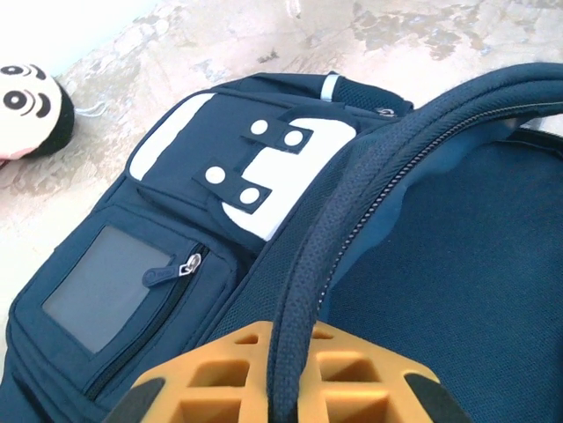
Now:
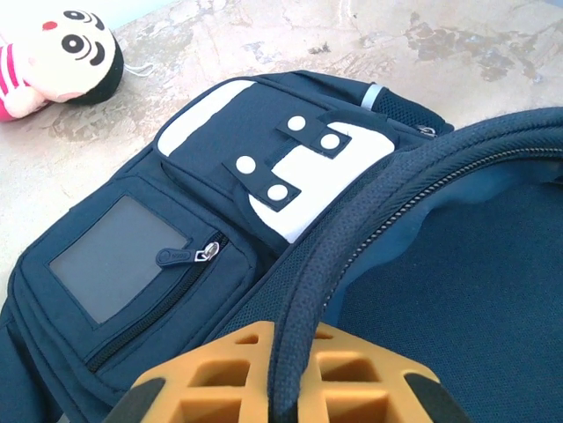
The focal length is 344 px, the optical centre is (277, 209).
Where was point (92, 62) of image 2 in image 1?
[39, 114]
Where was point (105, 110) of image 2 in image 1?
[63, 158]
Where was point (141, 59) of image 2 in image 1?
[92, 99]
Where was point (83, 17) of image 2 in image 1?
[21, 70]
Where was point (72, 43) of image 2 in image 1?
[14, 100]
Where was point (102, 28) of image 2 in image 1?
[44, 78]
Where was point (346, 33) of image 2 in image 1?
[291, 36]
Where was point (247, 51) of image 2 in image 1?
[197, 72]
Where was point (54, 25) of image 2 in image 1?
out of view
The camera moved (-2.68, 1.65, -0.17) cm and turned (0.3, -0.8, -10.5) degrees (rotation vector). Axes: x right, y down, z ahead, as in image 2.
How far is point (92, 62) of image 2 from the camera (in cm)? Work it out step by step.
Same point in image 1: (39, 114)
Lens distortion: small
Corrected for the turn = (39, 114) rotated by (-0.3, 0.8, 10.5) degrees = (67, 76)
Disparity in x = 67 - 92 = -25 px
Pixels from centre = 67 - 277 = -210 px
Depth = (focal length * move right - pixels from centre * move ahead) / disparity = (344 * (-2.68) - (-210) * (-0.17)) / (-25) = (-921.92 - 35.7) / (-25) = -957.62 / (-25) = 38.3 cm
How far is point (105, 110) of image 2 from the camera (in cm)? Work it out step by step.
Same point in image 1: (63, 158)
Lens distortion: small
Corrected for the turn = (63, 158) rotated by (-0.3, 0.8, 10.5) degrees = (82, 123)
Disparity in x = 82 - 105 = -23 px
Pixels from centre = 82 - 277 = -195 px
Depth = (focal length * move right - pixels from centre * move ahead) / disparity = (344 * (-2.68) - (-195) * (-0.17)) / (-23) = (-921.92 - 33.15) / (-23) = -955.07 / (-23) = 41.5 cm
